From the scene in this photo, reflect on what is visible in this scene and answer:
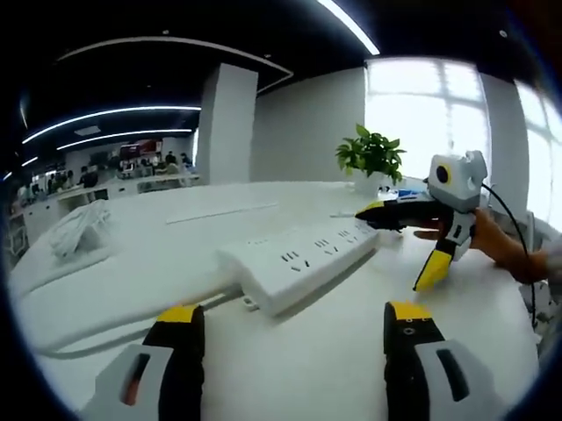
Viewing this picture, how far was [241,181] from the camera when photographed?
9.271 ft

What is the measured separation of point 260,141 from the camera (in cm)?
360.5

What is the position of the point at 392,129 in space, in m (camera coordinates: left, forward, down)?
(-1.314, 1.882, -1.147)

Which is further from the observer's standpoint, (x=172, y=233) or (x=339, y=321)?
(x=172, y=233)

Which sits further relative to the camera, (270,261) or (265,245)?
(265,245)

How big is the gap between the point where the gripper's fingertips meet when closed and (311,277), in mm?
29

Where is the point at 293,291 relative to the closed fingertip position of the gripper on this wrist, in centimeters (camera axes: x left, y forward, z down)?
(-0.6, 0.7, 0.3)

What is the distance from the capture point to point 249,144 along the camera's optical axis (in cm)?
274.9

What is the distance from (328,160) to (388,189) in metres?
1.620

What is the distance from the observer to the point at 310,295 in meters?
0.150

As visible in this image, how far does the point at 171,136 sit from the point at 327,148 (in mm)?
4524

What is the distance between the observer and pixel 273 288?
12.3cm

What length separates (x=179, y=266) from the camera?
17.7 cm

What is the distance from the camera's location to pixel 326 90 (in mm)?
2381

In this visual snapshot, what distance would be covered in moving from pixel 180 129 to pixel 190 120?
396 millimetres

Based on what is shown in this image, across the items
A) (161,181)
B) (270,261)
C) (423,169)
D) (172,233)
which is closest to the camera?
(270,261)

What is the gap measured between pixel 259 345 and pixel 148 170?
133.22 inches

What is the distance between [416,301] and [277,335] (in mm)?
130

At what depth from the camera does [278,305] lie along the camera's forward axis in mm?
122

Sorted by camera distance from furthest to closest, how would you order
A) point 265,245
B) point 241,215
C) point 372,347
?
point 241,215
point 265,245
point 372,347

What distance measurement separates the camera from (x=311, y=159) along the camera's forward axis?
2824mm

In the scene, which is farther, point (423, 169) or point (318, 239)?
point (423, 169)

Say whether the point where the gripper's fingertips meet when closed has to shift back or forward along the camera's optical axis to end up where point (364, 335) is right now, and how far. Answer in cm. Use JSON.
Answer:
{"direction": "back", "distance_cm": 2.1}

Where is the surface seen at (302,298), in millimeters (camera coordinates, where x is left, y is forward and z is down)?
(-11, 145, 66)

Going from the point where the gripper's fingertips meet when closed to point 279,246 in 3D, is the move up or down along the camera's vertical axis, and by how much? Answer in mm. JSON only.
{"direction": "up", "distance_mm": 26}

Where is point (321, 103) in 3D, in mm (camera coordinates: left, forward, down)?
(-516, 2487, -1848)

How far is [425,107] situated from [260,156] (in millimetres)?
3141
